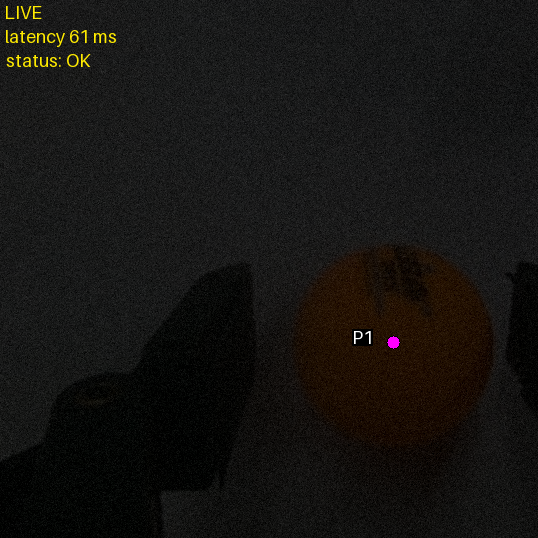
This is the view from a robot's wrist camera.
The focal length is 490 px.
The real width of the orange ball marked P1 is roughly 3.7 cm.
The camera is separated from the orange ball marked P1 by 8.2 cm.
